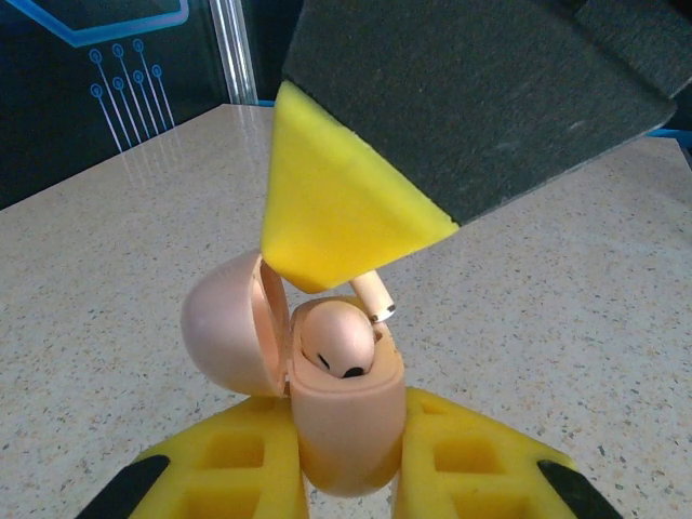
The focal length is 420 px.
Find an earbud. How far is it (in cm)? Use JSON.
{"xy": [337, 335], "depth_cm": 6.8}
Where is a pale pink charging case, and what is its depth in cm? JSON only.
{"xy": [241, 337], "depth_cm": 6.4}
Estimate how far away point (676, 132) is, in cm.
56.1
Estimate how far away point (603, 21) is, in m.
0.056
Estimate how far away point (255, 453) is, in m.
0.068
